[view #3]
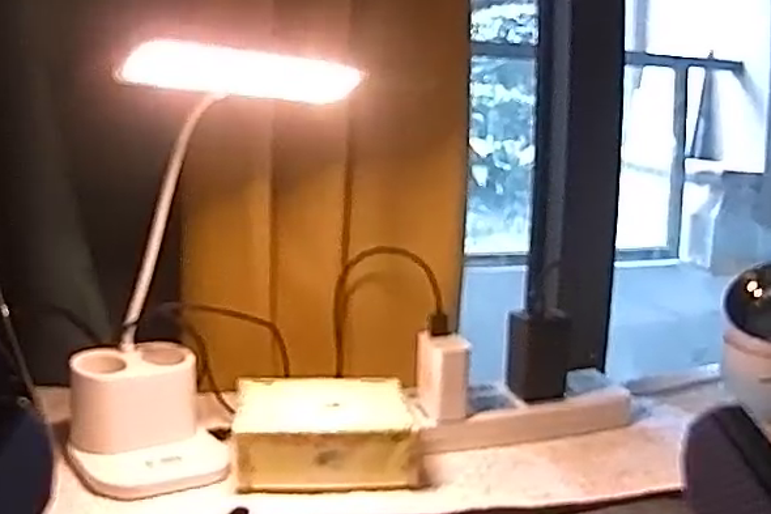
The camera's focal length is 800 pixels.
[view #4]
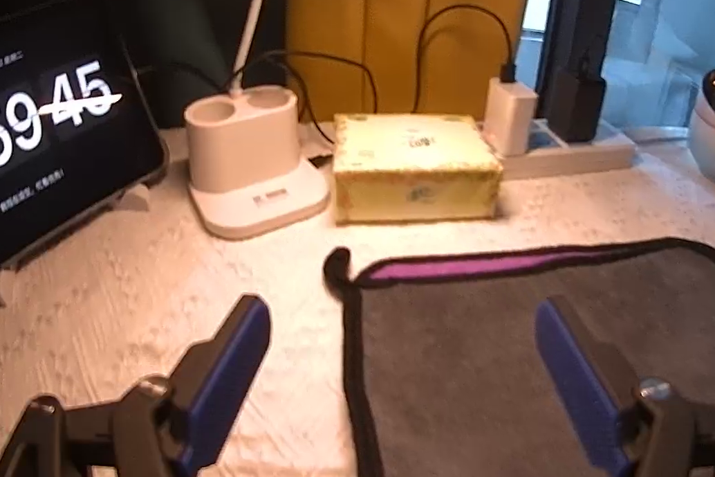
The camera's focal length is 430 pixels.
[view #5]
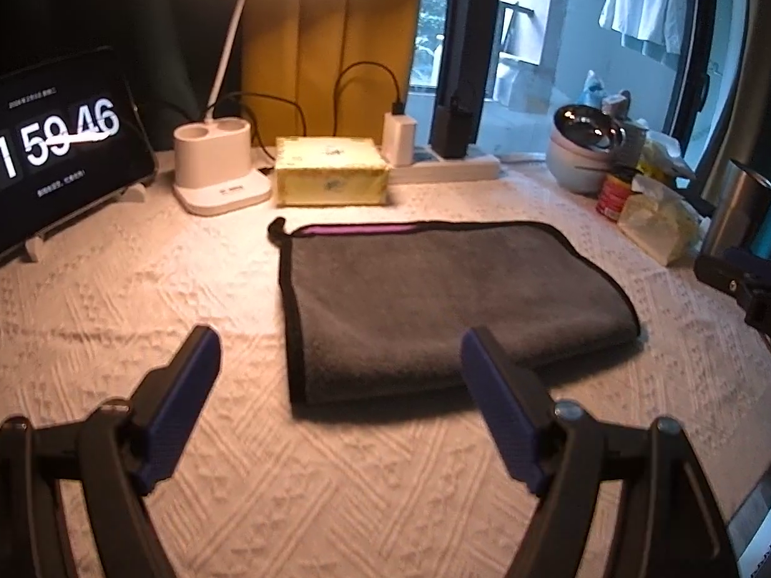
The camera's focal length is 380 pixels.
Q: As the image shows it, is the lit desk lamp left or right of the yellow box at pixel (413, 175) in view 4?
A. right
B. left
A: B
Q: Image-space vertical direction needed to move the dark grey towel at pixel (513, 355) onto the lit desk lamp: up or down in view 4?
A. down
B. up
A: B
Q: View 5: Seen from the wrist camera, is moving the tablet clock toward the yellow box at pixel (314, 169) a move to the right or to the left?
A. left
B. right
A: B
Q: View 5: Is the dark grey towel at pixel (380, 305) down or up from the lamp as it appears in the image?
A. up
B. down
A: B
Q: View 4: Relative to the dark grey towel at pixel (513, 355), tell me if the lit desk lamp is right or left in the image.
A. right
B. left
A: B
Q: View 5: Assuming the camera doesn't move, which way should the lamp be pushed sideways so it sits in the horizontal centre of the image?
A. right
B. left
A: A
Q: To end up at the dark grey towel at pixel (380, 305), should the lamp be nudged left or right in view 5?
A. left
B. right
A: B
